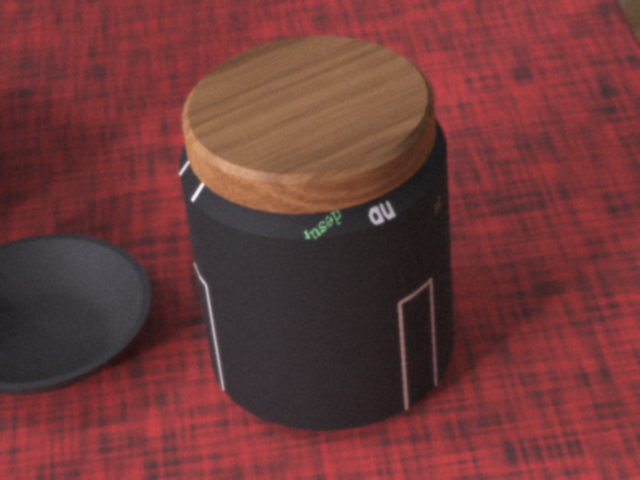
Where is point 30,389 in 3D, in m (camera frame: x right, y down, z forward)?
(-0.097, 0.050, 0.547)

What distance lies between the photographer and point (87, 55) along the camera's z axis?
2.422 ft

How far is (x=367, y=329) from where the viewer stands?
512mm

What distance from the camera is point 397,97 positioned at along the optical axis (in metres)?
0.504

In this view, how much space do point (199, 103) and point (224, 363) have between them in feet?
0.296

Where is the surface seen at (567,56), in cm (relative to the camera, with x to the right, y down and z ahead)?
(10.7, -7.9, 70.7)

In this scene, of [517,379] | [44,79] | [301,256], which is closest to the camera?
[301,256]

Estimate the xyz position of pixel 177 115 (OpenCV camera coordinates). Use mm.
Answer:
(-61, -53, 696)

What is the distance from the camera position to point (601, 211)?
0.623 m

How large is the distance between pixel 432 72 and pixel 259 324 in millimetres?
226

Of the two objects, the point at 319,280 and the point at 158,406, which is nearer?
the point at 319,280

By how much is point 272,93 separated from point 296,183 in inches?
1.78

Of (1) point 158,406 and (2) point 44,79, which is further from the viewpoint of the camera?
(2) point 44,79

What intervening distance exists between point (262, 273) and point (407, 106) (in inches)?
2.65

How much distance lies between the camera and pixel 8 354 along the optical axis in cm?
58.2

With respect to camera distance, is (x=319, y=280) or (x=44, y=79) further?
(x=44, y=79)

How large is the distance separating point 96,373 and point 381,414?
10.0 centimetres

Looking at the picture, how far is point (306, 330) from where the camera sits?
20.06 inches

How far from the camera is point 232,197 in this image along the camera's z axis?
49.0 cm

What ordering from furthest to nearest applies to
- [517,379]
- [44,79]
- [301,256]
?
1. [44,79]
2. [517,379]
3. [301,256]

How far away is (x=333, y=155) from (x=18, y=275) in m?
0.173

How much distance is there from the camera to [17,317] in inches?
23.50

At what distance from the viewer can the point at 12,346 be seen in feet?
1.919
